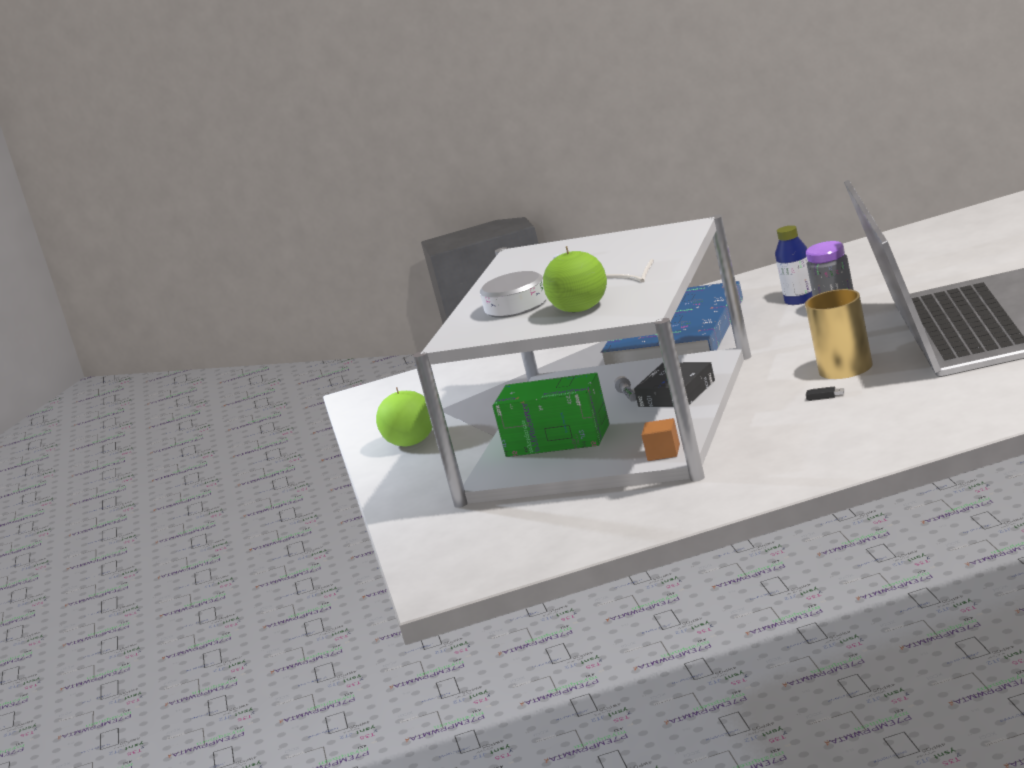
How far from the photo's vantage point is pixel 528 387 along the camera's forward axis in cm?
268.2

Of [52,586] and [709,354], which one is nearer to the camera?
[709,354]

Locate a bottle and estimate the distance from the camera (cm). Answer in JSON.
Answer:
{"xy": [792, 266], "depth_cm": 299.2}

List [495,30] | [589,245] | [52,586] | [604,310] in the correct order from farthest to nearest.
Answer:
[495,30] > [52,586] > [589,245] > [604,310]

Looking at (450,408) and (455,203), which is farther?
(455,203)

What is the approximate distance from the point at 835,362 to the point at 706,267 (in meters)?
2.97

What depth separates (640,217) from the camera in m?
5.66

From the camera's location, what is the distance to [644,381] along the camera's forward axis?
273.6 centimetres

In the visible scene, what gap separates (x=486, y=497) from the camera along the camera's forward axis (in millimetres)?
2594

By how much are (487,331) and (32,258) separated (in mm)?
4356

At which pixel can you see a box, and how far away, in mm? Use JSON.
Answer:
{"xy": [658, 386], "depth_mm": 2706}

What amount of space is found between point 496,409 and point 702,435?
10.91 inches

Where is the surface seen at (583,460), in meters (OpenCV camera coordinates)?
(0.093, 0.100, 2.604)

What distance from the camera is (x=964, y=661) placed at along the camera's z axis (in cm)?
373.0

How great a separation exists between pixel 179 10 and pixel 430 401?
12.385 feet

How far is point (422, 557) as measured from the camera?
2481mm

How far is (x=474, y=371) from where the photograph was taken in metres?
3.08

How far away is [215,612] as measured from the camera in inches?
186.73

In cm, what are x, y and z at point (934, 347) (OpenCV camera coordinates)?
(56.9, -4.9, 269.1)
